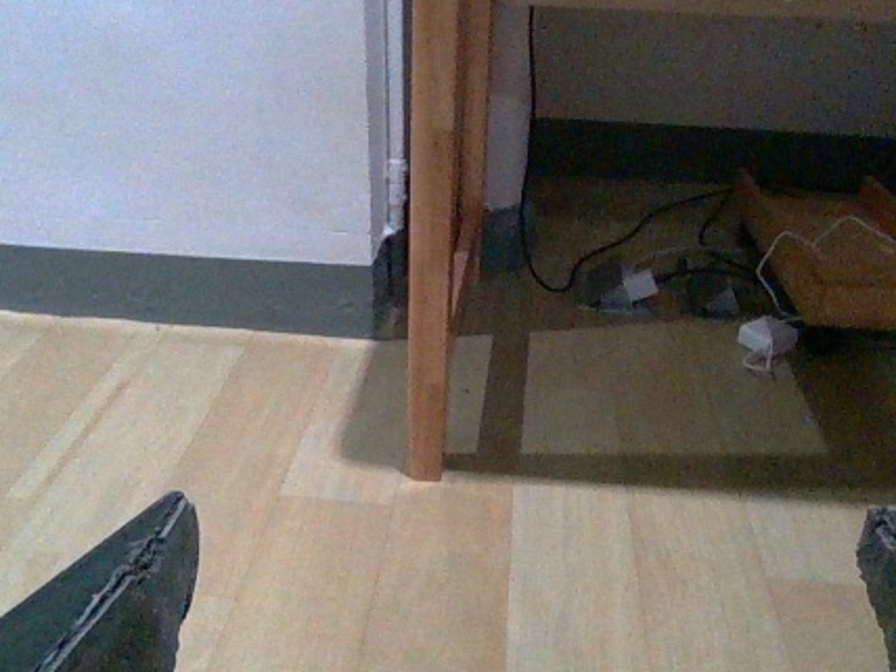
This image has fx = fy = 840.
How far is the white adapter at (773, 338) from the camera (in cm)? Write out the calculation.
Real span ≈ 7.2 cm
Edges: (742, 328), (794, 345)
Apparent span = √((794 − 742)² + (345 − 328)²) = 55 px
Depth = focal length × real span ÷ apparent span = 840 × 7.2 ÷ 55 = 110.0 cm
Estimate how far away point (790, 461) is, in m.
0.94
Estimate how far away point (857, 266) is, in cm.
124.0
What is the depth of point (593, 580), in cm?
77.3
